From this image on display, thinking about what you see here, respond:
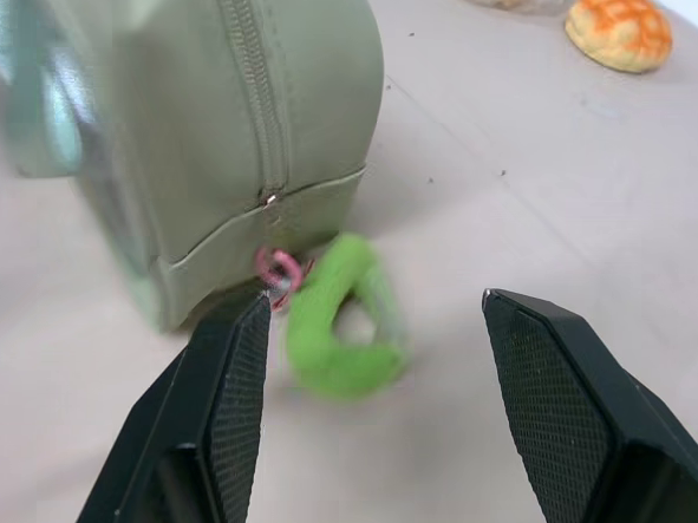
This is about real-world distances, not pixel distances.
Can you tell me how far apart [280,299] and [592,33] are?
358mm

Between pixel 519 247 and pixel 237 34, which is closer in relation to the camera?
pixel 237 34

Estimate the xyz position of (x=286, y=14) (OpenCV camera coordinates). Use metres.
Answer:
(-0.019, -0.074, 0.138)

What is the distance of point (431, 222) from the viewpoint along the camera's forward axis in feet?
0.86

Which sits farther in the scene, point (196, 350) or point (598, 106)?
point (598, 106)

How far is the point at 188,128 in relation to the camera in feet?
0.44

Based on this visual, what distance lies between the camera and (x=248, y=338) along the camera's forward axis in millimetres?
81

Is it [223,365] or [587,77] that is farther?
[587,77]

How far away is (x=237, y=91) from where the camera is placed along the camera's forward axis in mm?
139

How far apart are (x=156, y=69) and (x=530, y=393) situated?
0.381 ft

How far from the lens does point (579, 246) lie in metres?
0.28

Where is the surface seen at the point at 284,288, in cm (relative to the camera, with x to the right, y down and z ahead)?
(-2.9, 1.2, 21.2)

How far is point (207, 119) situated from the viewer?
0.448 feet

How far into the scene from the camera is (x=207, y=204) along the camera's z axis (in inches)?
6.14

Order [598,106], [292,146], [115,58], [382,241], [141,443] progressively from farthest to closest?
[598,106] > [382,241] > [292,146] > [115,58] > [141,443]

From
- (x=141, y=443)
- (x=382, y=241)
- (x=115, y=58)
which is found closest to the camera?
(x=141, y=443)

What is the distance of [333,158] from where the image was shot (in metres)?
0.18

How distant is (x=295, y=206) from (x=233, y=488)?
0.13 meters

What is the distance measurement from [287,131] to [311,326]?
83 millimetres

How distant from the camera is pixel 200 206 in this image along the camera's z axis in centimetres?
15.4

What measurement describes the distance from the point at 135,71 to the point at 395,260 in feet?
0.51

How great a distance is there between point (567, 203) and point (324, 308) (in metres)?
0.18

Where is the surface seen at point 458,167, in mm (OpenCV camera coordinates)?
(68, -59, 293)
